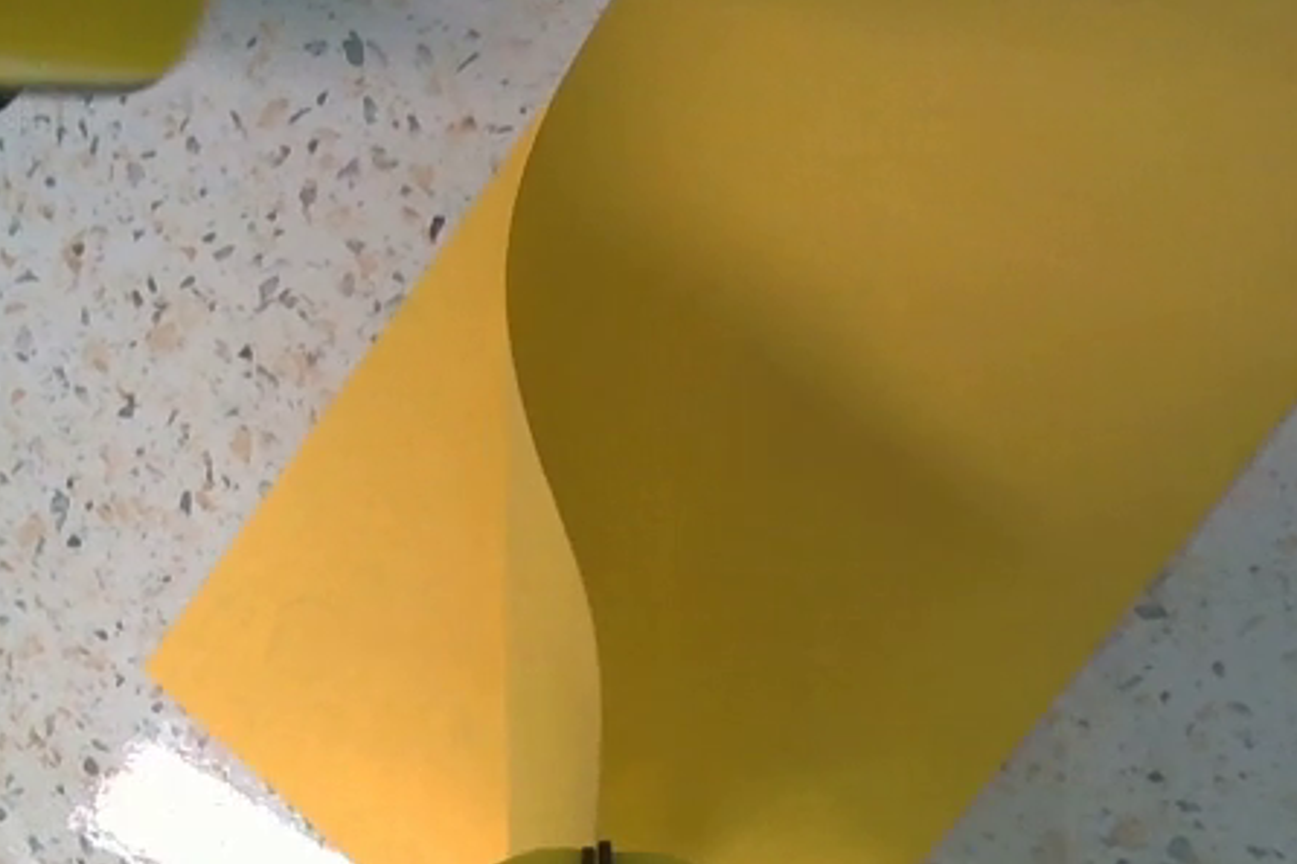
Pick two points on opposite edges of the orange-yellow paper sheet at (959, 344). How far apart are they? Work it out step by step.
True size: about 9.8 cm
Endpoints: (589, 43), (1187, 529)
Size in pixels = sqrt((1187 - 589)^2 + (529 - 43)^2) = 771 px
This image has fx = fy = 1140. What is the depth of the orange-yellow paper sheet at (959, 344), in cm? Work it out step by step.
Depth = focal length * true size / size in pixels = 1140 * 9.8 / 771 = 14.5 cm
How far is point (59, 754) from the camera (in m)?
0.165
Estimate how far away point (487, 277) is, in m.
0.155
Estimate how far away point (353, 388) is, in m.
0.159
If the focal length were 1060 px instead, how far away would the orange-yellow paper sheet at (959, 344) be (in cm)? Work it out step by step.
Depth = focal length * true size / size in pixels = 1060 * 9.8 / 771 = 13.5 cm
